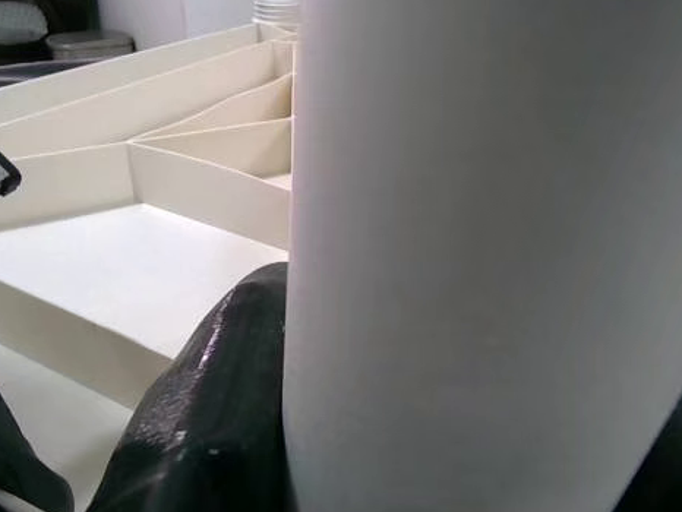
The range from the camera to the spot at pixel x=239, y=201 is 0.289m.
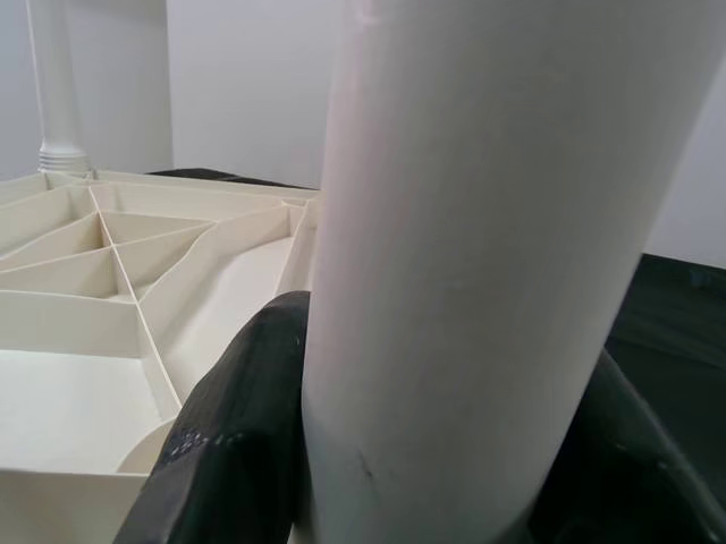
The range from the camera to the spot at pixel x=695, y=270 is 0.562m.
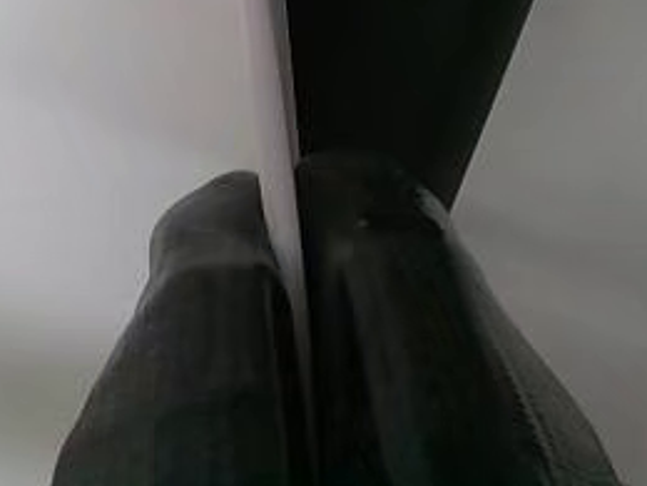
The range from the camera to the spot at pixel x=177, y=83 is 0.125m.
